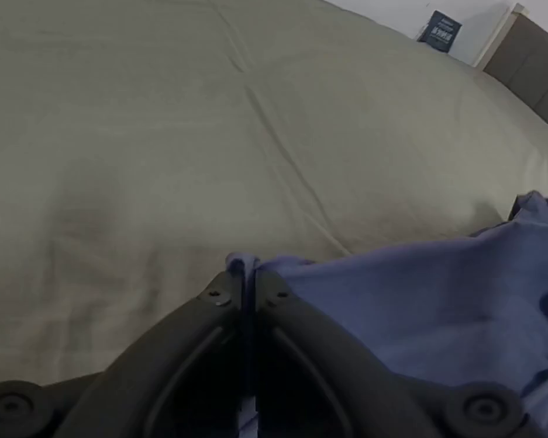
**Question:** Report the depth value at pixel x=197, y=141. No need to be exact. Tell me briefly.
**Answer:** The distance between the lens and pixel x=197, y=141 is 11 inches.

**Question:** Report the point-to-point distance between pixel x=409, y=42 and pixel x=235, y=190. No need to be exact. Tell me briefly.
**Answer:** Straight-line distance, pixel x=409, y=42 to pixel x=235, y=190: 35 inches.

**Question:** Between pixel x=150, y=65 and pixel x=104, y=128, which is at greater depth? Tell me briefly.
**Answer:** Out of pixel x=150, y=65 and pixel x=104, y=128, the one further from the camera is pixel x=150, y=65.

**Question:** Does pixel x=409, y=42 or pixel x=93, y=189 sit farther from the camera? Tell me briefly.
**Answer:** In this photo, of pixel x=409, y=42 and pixel x=93, y=189, the more distant one is pixel x=409, y=42.

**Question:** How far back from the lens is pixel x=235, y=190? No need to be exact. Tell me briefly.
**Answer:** From the lens, pixel x=235, y=190 is about 11 inches away.

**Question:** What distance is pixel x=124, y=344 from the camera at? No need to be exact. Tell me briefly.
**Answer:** Pixel x=124, y=344 sits 7 inches from the camera.

